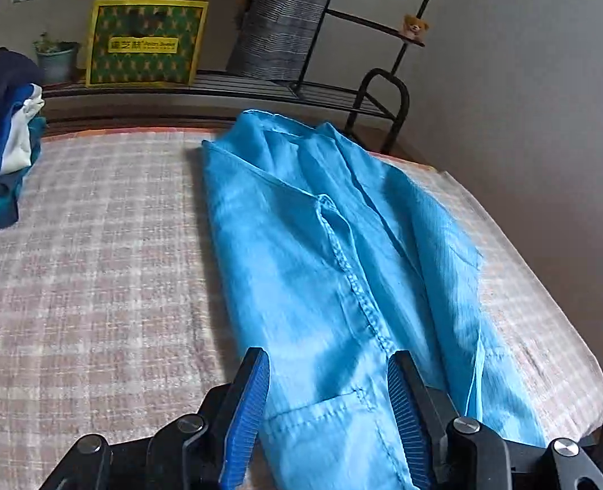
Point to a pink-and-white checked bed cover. (44, 309)
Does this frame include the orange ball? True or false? False
